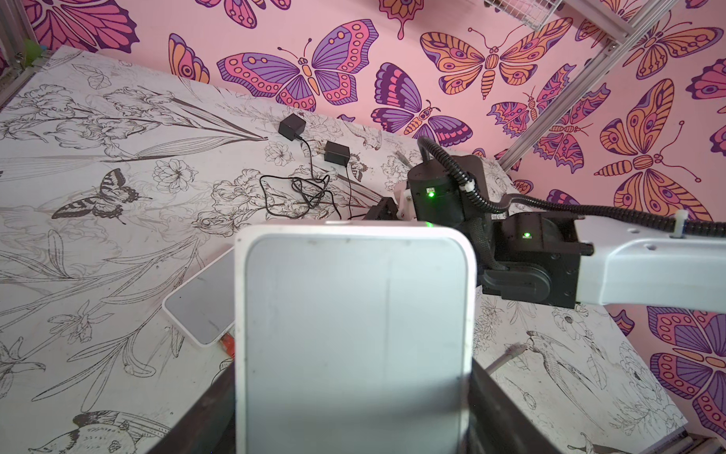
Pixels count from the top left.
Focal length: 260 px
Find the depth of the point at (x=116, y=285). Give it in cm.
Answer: 27.4 cm
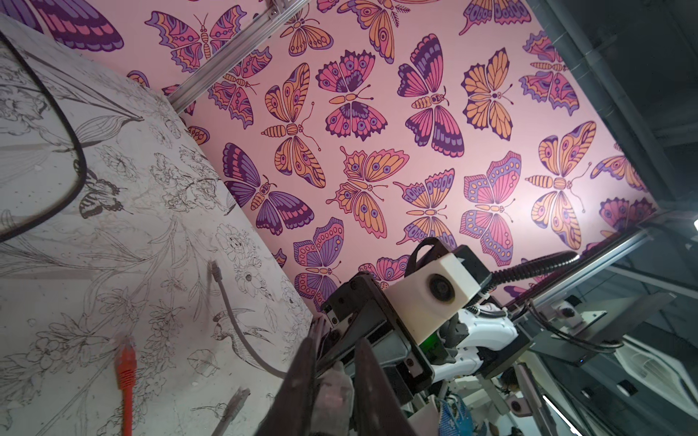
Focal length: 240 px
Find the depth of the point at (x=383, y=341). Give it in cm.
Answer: 18.6 cm
